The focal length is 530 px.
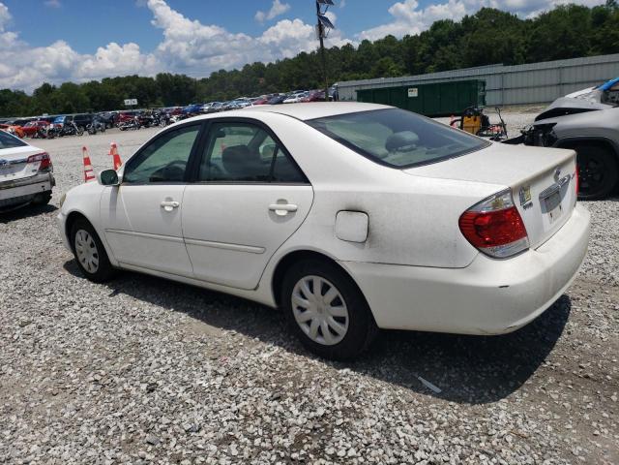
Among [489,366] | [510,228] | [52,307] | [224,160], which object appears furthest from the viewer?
[52,307]

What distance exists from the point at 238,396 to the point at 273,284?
776 mm

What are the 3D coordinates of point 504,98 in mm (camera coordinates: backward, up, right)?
(-30312, 7730, 11246)

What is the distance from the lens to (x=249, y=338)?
3.93 metres

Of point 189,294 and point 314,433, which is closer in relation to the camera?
point 314,433

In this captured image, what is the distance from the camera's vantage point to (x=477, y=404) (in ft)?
9.57

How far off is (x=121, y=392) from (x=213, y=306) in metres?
1.31

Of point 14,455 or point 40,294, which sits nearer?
point 14,455

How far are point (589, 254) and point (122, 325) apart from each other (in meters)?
4.33

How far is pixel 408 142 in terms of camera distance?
138 inches

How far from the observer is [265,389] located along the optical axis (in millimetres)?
3230

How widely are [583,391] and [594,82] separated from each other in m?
29.8

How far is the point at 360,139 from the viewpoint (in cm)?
339

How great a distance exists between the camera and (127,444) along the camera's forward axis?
9.42ft

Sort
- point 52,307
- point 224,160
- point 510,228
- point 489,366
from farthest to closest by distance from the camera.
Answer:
point 52,307 → point 224,160 → point 489,366 → point 510,228

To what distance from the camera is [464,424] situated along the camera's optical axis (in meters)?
2.75

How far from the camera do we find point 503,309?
2.70 meters

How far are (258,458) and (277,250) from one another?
50.1 inches

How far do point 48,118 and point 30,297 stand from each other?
54100mm

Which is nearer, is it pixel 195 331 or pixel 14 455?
pixel 14 455

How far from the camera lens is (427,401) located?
9.78ft

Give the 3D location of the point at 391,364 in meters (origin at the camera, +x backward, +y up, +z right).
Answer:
(-3.38, -0.85, 0.53)

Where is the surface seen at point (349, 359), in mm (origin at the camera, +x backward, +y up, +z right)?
(-3377, -818, 258)
